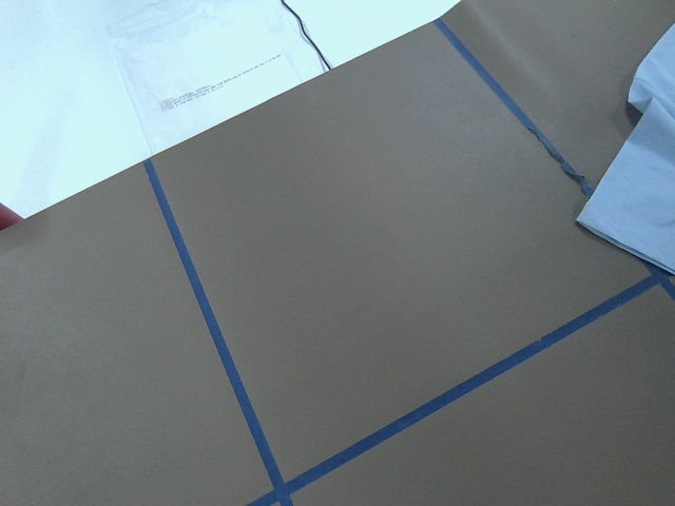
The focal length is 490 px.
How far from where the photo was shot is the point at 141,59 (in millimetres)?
800

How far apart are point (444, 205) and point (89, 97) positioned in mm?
606

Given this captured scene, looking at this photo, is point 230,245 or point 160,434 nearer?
point 160,434

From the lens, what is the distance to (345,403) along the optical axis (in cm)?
45.2

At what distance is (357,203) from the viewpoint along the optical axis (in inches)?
20.94

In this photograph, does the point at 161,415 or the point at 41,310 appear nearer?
the point at 161,415

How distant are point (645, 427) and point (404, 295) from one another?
0.768 feet

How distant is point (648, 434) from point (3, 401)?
0.602 m

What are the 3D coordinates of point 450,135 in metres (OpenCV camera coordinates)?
(0.127, -0.136, 0.553)

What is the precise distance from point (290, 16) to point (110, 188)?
428 millimetres

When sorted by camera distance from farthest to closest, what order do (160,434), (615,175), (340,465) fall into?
1. (615,175)
2. (160,434)
3. (340,465)

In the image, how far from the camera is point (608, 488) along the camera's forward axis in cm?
40.1

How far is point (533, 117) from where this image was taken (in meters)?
0.550

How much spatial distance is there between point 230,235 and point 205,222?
35 mm

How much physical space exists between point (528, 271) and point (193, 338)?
0.339 m

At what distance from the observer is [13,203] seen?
716 mm

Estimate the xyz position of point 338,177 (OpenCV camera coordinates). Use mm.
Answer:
(0, -88, 548)

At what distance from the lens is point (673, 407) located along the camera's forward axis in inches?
16.47

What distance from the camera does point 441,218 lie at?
513 millimetres

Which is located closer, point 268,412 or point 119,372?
point 268,412

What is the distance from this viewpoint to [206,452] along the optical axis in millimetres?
448

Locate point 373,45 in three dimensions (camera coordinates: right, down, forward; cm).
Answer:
(5.5, -32.5, 75.9)

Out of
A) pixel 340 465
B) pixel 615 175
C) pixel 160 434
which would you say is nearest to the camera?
pixel 340 465
